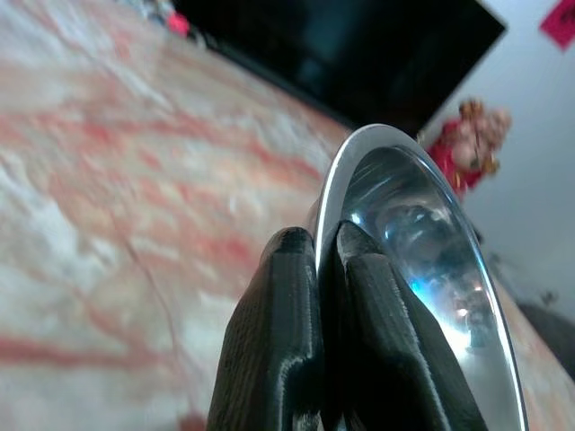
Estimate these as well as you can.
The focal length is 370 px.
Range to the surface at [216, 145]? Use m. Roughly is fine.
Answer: 0.47 metres.
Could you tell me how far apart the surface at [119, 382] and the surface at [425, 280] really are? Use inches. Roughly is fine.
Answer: It comes to 7 inches.
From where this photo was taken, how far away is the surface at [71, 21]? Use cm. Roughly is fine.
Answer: It's about 53 centimetres away.
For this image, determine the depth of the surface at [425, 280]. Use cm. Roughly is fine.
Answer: Around 20 centimetres.
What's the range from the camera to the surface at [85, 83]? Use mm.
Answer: Approximately 410 millimetres.
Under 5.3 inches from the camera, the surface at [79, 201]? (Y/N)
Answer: N.
